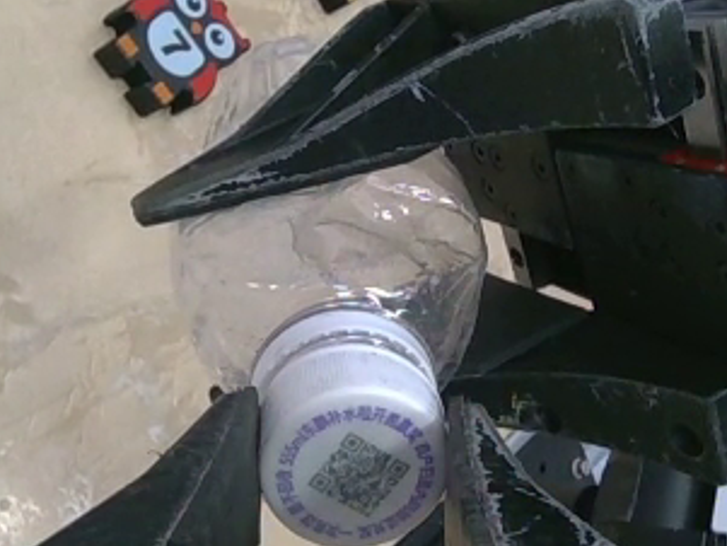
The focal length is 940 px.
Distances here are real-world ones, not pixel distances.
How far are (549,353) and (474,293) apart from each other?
0.034m

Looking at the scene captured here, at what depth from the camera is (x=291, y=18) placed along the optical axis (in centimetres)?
51.7

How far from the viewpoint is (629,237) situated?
19.5 centimetres

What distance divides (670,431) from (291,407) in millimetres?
88

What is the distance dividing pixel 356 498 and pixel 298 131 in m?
0.086

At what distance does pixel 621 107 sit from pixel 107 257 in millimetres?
295

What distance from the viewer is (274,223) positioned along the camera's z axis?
7.32 inches

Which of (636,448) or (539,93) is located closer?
(539,93)

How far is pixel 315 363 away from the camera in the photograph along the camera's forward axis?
0.139 meters

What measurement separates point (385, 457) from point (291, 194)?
0.069 m

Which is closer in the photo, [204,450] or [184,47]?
[204,450]

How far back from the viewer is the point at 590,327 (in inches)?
8.33

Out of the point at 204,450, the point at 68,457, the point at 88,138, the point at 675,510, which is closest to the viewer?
the point at 204,450

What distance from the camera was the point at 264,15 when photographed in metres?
0.502

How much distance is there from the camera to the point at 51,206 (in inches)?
15.59

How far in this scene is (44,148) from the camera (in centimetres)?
39.8

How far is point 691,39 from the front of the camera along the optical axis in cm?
16.4

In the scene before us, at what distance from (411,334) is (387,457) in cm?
2.4

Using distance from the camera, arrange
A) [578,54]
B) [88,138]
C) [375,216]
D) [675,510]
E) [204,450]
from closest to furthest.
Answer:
1. [204,450]
2. [578,54]
3. [375,216]
4. [88,138]
5. [675,510]

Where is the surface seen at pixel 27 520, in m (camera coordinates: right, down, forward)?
(-0.129, 0.095, 0.367)

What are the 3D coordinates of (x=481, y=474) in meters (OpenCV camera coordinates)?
(0.013, 0.023, 0.106)

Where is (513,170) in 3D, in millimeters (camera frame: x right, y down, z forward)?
(36, -25, 224)

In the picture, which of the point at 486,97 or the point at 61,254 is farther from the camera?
the point at 61,254
